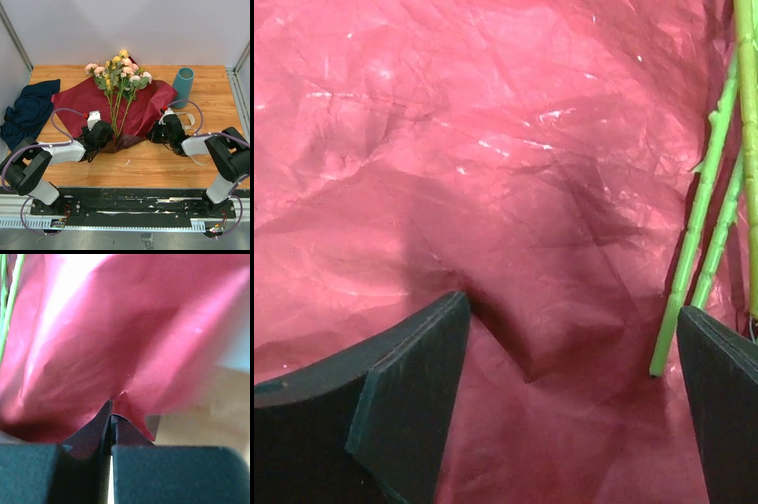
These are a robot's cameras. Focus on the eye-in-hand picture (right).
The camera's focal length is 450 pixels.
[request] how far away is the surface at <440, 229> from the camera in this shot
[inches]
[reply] 6.0 in or so.
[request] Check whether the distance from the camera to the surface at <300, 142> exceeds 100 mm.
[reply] yes
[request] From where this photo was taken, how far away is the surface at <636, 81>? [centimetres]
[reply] It's roughly 15.0 cm from the lens.
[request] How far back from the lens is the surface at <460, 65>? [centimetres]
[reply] It's about 15.2 cm away.
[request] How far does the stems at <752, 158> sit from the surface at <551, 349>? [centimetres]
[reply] Approximately 9.1 cm.
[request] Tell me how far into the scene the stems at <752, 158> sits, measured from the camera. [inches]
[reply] Roughly 5.3 in.
